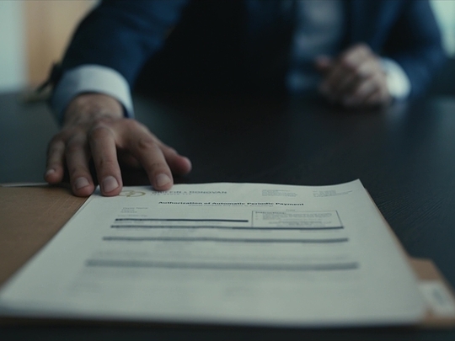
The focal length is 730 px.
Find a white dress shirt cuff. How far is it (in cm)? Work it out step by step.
Pixel: (91, 85)
Opposite edges: (54, 90), (129, 85)
Apparent span = √((129 − 54)² + (90 − 85)²) = 75 px
Real span ≈ 7.8 cm
Depth = focal length × real span ÷ apparent span = 730 × 7.8 ÷ 75 = 75.9 cm
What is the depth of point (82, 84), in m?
0.748
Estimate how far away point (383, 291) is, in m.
0.341
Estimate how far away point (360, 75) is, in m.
0.983
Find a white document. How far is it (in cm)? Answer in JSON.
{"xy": [222, 261], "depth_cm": 36.8}
